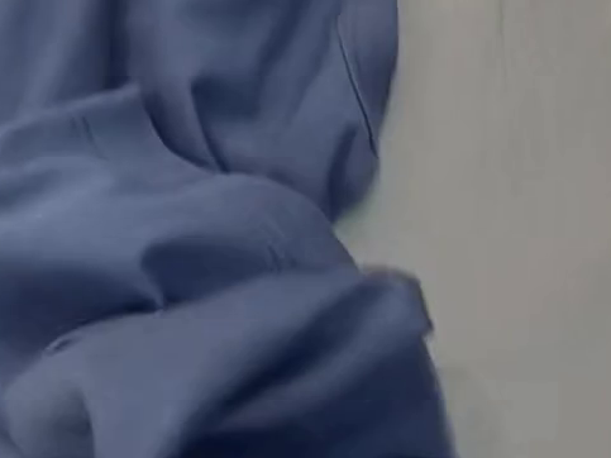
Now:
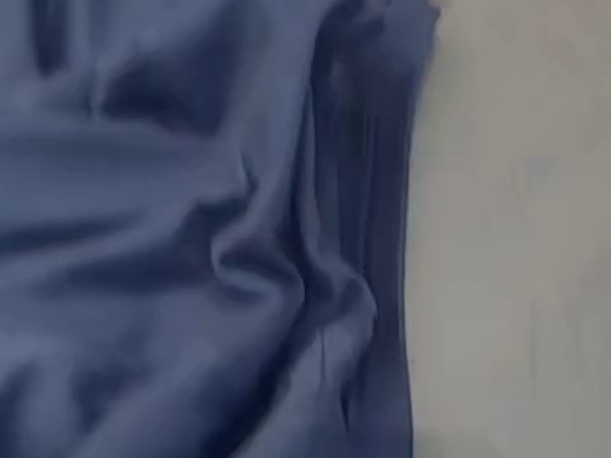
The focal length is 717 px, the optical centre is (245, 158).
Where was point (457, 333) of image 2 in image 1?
out of view
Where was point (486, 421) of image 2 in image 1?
[460, 55]
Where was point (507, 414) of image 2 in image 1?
[477, 53]
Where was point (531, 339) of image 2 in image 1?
[500, 9]
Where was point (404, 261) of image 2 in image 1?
out of view
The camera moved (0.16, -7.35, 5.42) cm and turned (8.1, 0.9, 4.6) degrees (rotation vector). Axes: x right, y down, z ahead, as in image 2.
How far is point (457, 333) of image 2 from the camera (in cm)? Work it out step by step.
In image 1: out of view, so can't triangulate
Depth by eye ~ 18.5 cm
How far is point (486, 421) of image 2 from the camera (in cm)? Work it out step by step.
In image 1: (460, 55)
Lens distortion: too large to triangulate
Depth by eye ~ 16.8 cm
